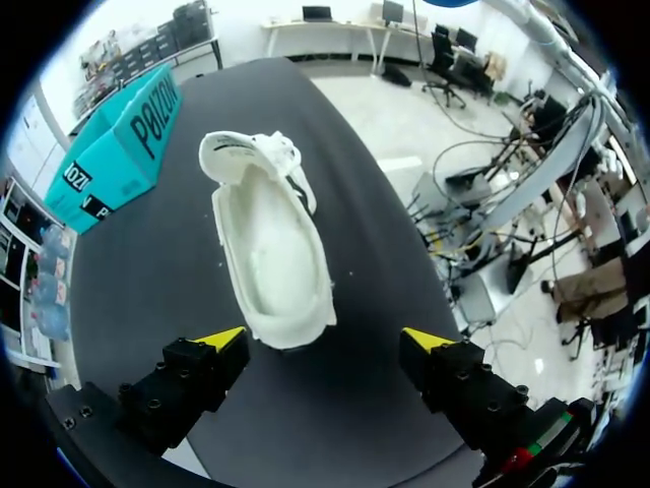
From where this photo was taken, how far away is point (x=469, y=153)?
=> approx. 1.6 m
Say which is nearer to the lens: point (x=389, y=365) or point (x=445, y=239).
=> point (x=389, y=365)
Which is nearer in depth, point (x=416, y=157) or point (x=402, y=98)?
=> point (x=416, y=157)
How much distance lies between point (x=319, y=86) and point (x=416, y=157), point to point?
=> approx. 1.3 m
